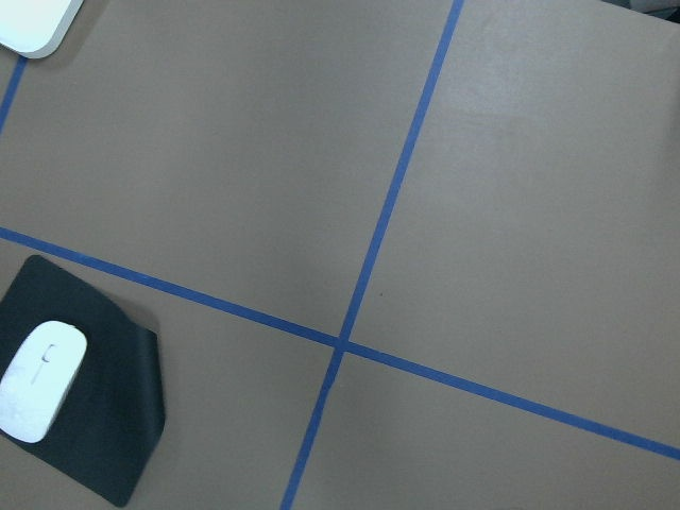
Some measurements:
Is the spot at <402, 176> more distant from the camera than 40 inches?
no
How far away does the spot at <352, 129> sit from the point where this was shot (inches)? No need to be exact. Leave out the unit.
19
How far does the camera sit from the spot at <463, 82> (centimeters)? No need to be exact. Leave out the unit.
48
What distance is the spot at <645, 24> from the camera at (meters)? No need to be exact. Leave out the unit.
0.48
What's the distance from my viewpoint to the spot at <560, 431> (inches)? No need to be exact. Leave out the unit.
18
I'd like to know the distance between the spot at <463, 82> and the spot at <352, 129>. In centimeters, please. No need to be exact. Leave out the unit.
12
